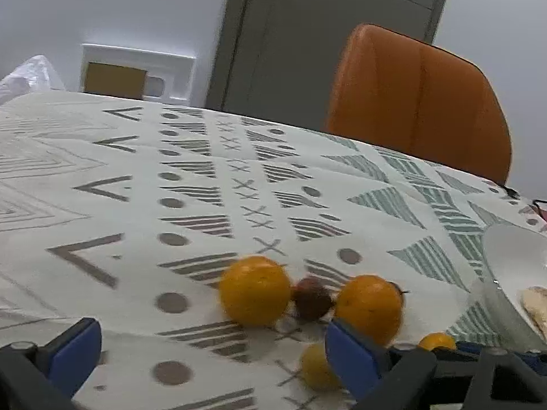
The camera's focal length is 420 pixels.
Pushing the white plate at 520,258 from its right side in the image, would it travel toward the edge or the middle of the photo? the middle
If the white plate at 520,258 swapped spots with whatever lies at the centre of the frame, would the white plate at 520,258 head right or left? left
